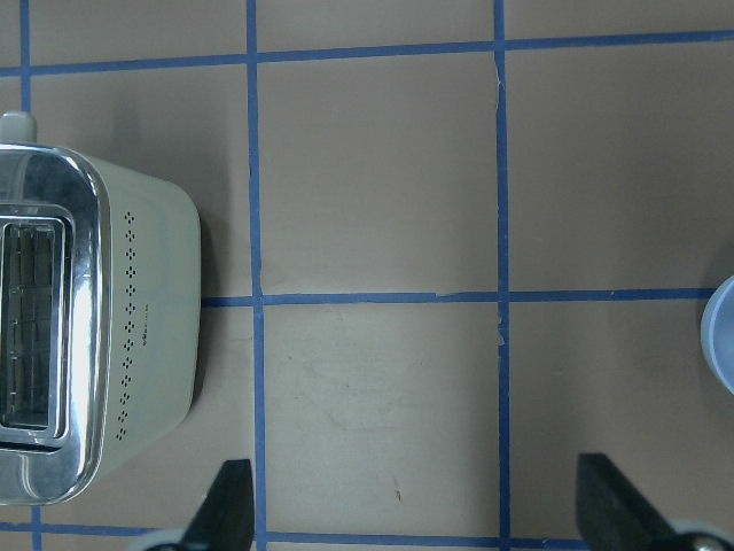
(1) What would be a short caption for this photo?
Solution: Toaster beside a robot gripper
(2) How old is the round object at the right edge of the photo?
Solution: Can't tell from the photo
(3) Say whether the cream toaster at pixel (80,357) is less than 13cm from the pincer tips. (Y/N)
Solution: N
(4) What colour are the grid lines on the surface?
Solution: Blue
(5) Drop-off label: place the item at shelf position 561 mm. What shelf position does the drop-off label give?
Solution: The label gives a shelf position of 561 mm.
